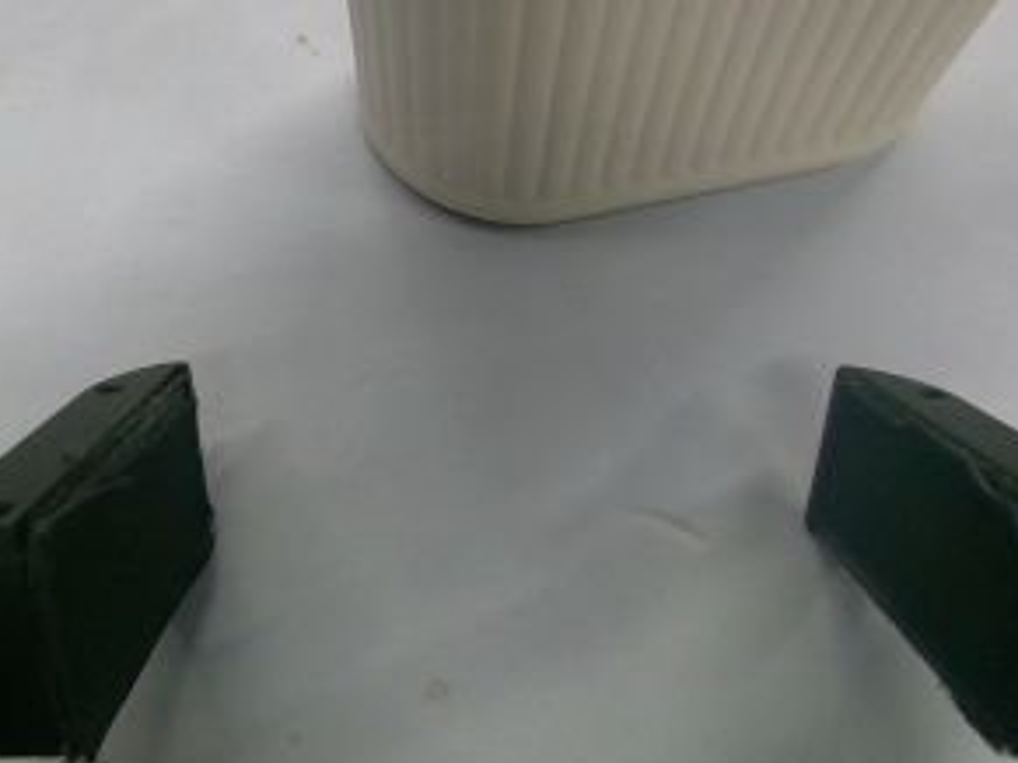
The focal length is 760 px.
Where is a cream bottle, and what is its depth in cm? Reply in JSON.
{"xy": [666, 106], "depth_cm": 10.4}
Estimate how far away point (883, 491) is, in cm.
8.0
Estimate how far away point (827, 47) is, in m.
0.10
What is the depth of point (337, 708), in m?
0.09
